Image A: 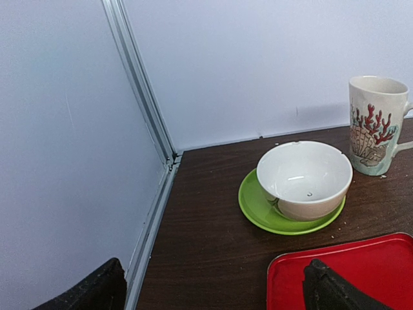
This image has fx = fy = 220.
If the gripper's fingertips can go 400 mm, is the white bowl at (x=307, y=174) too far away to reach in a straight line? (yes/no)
no
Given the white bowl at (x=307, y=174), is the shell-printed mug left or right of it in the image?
right
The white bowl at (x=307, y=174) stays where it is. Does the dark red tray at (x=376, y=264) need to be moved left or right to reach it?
left
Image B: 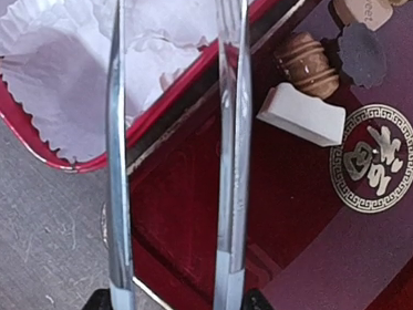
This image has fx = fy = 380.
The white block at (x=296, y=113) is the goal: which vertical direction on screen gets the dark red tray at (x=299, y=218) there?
up
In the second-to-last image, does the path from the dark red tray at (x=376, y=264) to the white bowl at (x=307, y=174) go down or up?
up
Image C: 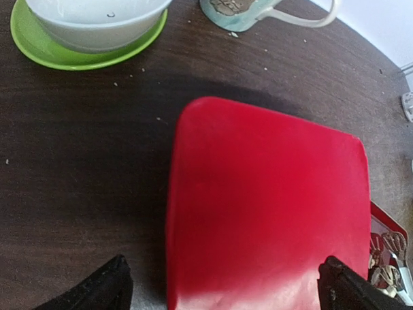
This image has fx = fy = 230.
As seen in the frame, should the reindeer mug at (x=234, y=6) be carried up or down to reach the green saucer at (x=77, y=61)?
down
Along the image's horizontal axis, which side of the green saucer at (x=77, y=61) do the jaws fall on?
right
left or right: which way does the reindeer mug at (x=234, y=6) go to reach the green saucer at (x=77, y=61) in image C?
left
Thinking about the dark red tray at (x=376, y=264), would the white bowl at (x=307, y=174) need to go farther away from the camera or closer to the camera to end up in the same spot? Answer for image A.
closer
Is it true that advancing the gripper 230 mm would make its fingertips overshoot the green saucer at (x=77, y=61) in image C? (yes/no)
yes
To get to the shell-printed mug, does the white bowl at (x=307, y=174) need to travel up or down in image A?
up
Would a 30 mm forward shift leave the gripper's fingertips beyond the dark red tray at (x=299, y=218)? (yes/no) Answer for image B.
no
